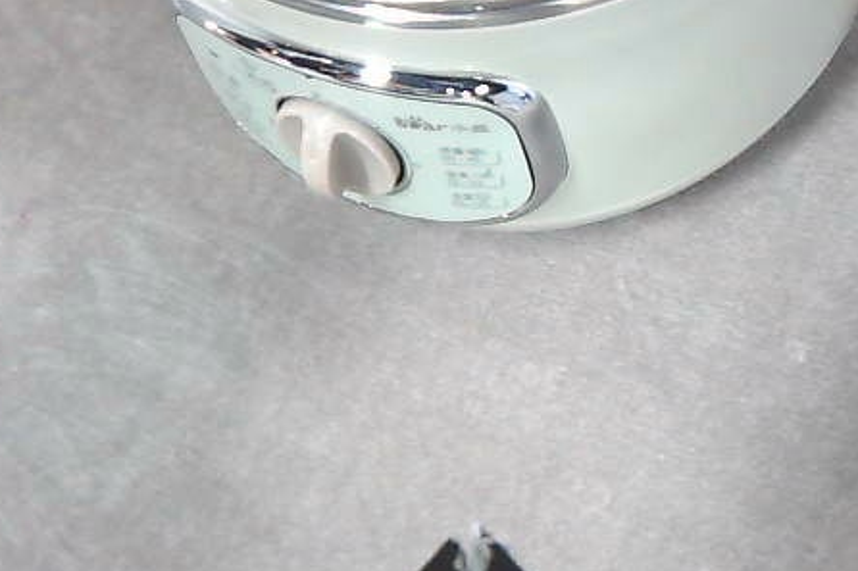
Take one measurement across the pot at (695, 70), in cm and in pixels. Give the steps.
Real size ≈ 19.6 cm
Edge pixels: (208, 83), (812, 83)
Size in the image = 812 - 208 = 604 px
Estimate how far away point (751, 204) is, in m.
0.324
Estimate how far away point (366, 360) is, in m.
0.333
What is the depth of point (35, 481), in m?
0.341
